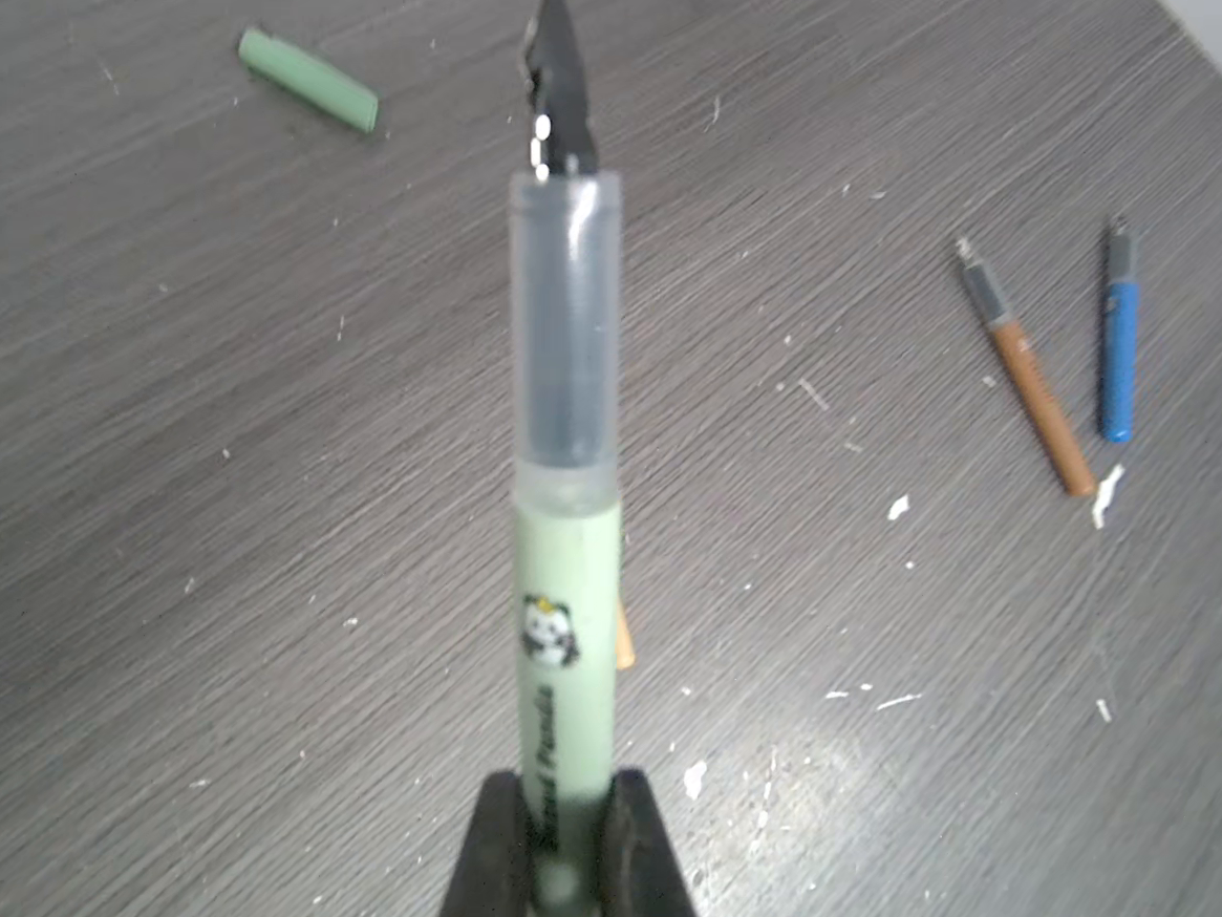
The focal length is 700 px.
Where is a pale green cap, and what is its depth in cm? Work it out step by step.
Pixel: (308, 81)
Opposite edges: (240, 39), (378, 117)
Size in pixels = sqrt((378 - 240)**2 + (117 - 39)**2) = 159 px
Real size ~ 6.1 cm
Distance from the camera = focal length * real size / size in pixels = 700 * 6.1 / 159 = 26.9 cm
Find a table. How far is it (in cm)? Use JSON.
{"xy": [179, 796], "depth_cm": 21.6}
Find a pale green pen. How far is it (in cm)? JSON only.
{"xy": [565, 576], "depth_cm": 7.3}
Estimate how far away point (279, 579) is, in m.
0.24
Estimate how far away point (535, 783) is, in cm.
8.3
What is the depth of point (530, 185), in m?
0.06
